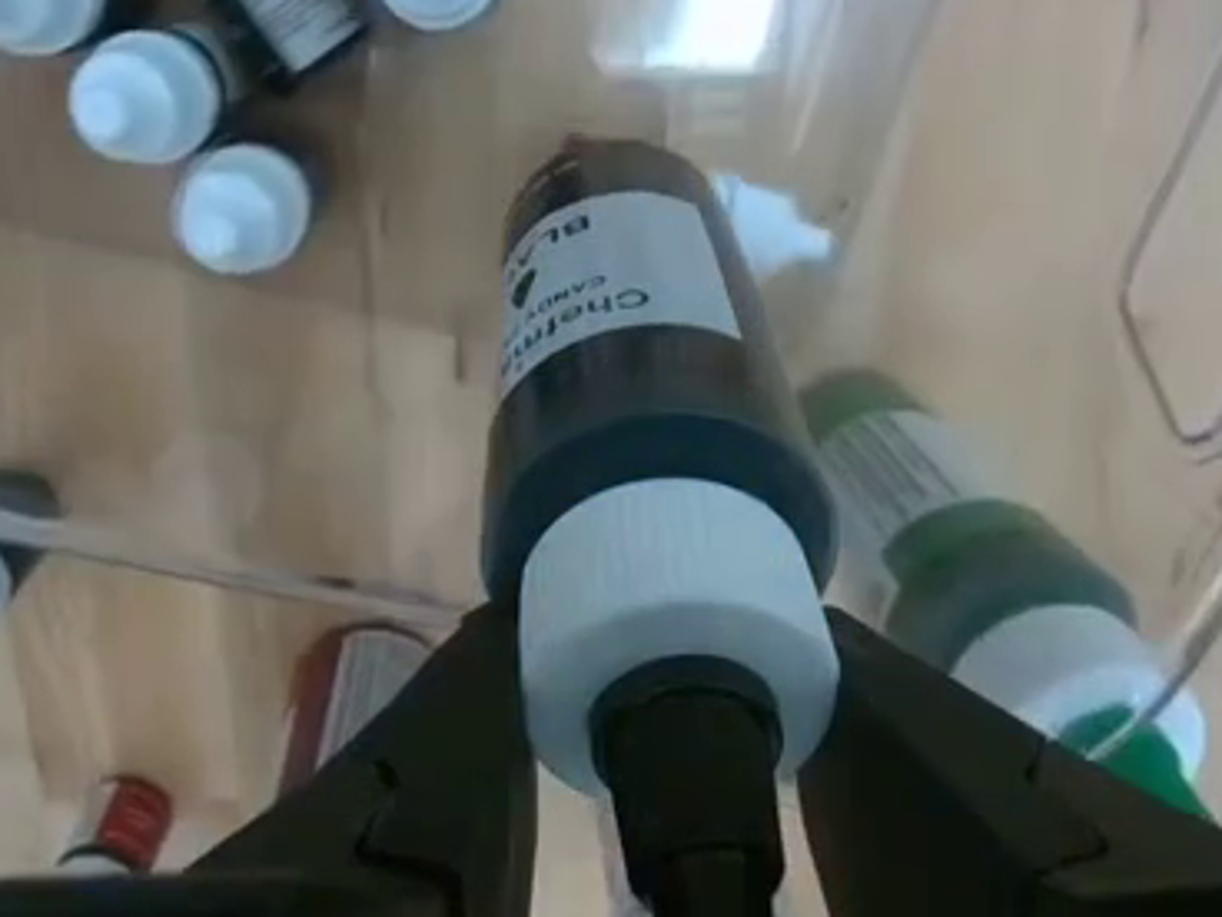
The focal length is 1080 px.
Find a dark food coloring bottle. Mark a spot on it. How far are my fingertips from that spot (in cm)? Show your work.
Where the fingertips would meet: pixel (661, 643), depth: about 10.9 cm
Dark food coloring bottle: pixel (662, 523), depth: about 8.8 cm
Ahead = object depth - fingertip depth = 8.8 - 10.9 = -2.1 cm
Right of the fingertips: about -0.2 cm
Down from the fingertips: about -1.3 cm
Distance = sqrt(ahead^2 + right^2 + down^2) = sqrt((-2.1)^2 + (-0.2)^2 + (-1.3)^2) = 2.5 cm
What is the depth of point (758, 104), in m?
0.19
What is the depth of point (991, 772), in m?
0.07
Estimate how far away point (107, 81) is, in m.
0.14
